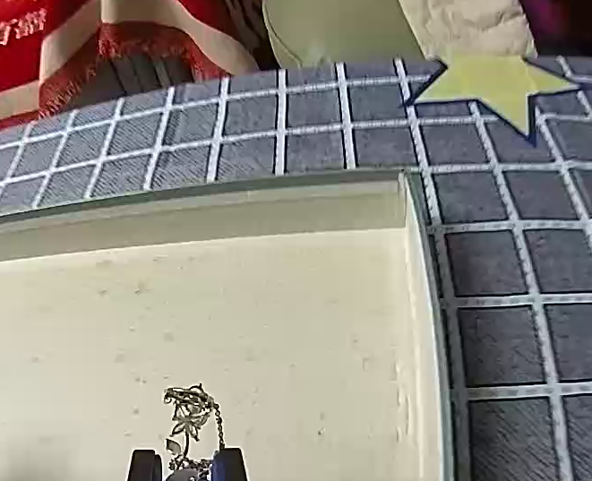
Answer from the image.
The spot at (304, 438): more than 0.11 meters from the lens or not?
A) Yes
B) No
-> A
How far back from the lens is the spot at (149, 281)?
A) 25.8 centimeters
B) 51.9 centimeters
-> A
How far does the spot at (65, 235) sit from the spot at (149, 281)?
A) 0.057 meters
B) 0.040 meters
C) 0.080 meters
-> A
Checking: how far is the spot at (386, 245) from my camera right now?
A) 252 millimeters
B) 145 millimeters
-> A
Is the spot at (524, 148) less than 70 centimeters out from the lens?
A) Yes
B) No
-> A
